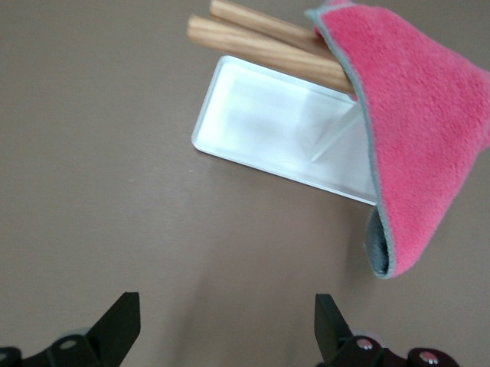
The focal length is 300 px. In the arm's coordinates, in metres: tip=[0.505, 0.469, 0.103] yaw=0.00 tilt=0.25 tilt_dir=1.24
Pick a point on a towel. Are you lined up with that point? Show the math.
Towel: at (417, 153)
Where the gripper would land: (226, 272)
Gap right in the image ≈ 0.111 m
Gap up in the image ≈ 0.081 m
Image right, in the arm's axes = (cos(yaw), sin(yaw)) = (cos(0.00), sin(0.00)) = (1.000, 0.000)
Image up, in the arm's axes = (-sin(yaw), cos(yaw)) = (0.000, 1.000)
Move = gap right × image right + gap up × image up = 0.111 × (1.000, 0.000) + 0.081 × (0.000, 1.000) = (0.111, 0.081) m
Target = tip + move = (0.505, 0.469) + (0.111, 0.081) = (0.616, 0.550) m
Distance to move = √(0.111² + 0.081²) = 0.137 m
Lined up (within 0.02 m)? 0.137 ≥ 0.02, so no
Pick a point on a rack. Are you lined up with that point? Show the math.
Rack: at (252, 121)
Where the gripper would land: (226, 272)
Gap right in the image ≈ 0.026 m
Gap up in the image ≈ 0.146 m
Image right, in the arm's axes = (cos(yaw), sin(yaw)) = (cos(0.00), sin(0.00)) = (1.000, 0.000)
Image up, in the arm's axes = (-sin(yaw), cos(yaw)) = (0.000, 1.000)
Move = gap right × image right + gap up × image up = 0.026 × (1.000, 0.000) + 0.146 × (0.000, 1.000) = (0.026, 0.146) m
Target = tip + move = (0.505, 0.469) + (0.026, 0.146) = (0.531, 0.615) m
Distance to move = √(0.026² + 0.146²) = 0.148 m
Lined up (within 0.02 m)? 0.148 ≥ 0.02, so no
